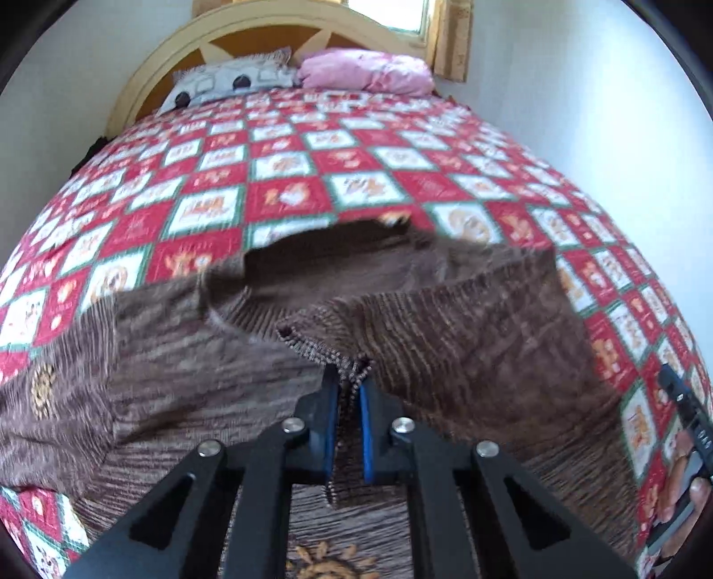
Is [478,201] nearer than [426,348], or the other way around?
[426,348]

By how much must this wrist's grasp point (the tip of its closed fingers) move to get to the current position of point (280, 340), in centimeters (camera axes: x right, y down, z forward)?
(-4.3, -1.0, 4.1)

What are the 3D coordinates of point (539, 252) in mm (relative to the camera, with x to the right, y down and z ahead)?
(182, -48, 209)

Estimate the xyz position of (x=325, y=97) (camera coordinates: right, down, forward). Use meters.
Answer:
(-0.074, -0.671, 0.700)

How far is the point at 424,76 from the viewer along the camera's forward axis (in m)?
0.820

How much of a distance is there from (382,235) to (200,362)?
16.7 cm

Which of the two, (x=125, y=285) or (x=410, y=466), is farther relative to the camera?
(x=125, y=285)

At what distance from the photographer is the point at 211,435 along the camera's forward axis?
13.0 cm

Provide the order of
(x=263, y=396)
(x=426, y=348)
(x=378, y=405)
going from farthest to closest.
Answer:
(x=426, y=348), (x=263, y=396), (x=378, y=405)

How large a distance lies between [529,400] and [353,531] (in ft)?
0.445

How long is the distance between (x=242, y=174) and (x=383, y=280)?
258 millimetres

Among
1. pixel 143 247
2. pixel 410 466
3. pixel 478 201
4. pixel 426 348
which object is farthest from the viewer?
pixel 478 201

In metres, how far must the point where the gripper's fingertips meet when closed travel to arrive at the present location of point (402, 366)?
0.043

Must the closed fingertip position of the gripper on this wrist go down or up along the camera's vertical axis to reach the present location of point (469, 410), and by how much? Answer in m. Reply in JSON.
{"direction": "down", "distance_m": 0.030}

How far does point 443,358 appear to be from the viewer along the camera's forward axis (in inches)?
6.53

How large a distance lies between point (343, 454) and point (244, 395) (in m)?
0.069

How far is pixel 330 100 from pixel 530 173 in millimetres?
604

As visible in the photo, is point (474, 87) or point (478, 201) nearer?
point (478, 201)

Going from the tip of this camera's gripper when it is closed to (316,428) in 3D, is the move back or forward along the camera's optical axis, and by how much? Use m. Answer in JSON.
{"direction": "back", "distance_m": 0.055}

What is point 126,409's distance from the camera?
11.5 cm

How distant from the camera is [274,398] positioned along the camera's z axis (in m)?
0.149

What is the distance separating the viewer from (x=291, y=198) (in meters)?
0.281

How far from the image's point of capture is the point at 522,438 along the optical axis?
0.129 metres

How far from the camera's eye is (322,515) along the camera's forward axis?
0.109 m

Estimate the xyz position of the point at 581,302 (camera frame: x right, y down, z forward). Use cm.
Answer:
(25.9, -0.1, 22.1)

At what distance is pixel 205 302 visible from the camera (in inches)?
6.93

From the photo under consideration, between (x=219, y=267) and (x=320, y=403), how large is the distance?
137mm
